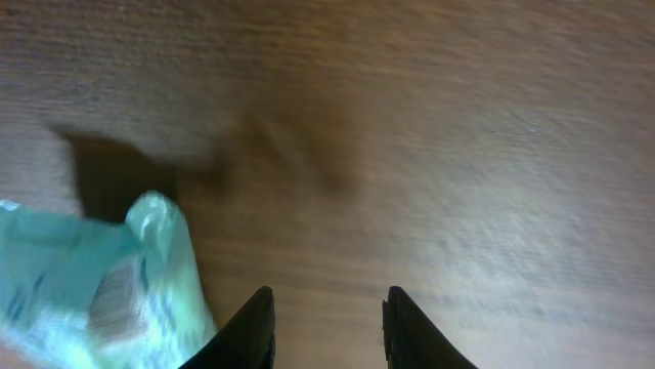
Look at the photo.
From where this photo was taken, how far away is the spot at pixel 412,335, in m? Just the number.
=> 0.066
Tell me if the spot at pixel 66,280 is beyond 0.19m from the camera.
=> no
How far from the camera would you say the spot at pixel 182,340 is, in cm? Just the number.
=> 11.8
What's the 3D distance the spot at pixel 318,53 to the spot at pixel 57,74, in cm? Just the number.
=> 8.1
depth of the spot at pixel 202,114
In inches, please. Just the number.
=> 4.1
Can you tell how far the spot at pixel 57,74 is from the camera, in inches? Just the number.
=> 4.0
